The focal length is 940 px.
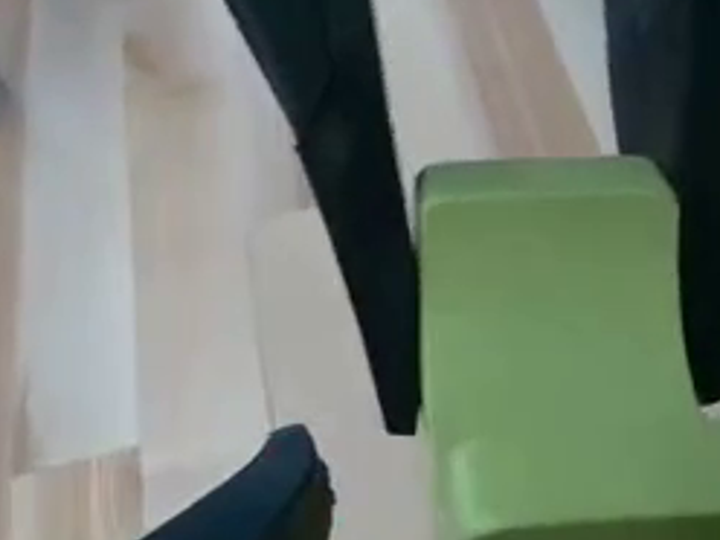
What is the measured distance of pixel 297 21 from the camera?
10.4 centimetres

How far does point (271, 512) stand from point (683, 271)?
2.19 inches

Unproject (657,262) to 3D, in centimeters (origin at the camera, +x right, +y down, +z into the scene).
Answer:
(3.1, -0.1, 9.6)

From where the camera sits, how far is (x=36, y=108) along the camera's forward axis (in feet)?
1.356

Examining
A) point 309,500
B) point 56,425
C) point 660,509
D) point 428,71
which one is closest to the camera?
point 660,509

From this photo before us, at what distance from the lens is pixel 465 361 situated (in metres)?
0.092

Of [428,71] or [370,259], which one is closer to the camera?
[370,259]

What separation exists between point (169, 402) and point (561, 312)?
0.799 feet

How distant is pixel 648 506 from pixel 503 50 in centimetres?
33.6

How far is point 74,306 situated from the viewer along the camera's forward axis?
35.0cm

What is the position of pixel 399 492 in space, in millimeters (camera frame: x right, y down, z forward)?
(12, 68, 284)

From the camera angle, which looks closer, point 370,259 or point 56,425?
point 370,259

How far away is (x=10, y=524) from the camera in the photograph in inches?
12.00

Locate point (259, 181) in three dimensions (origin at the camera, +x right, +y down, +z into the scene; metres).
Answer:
(-0.037, -0.033, 0.366)

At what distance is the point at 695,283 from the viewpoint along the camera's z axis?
4.22 inches

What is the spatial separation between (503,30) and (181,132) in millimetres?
137

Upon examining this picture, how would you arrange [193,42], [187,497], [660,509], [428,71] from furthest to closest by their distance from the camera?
[193,42] > [428,71] > [187,497] > [660,509]

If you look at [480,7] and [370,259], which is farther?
[480,7]

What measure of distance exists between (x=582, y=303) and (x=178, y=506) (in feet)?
0.750

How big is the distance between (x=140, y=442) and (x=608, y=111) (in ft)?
0.676

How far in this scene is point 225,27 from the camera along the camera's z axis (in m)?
0.419

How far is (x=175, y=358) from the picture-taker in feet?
1.075

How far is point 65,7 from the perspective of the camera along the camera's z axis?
449mm
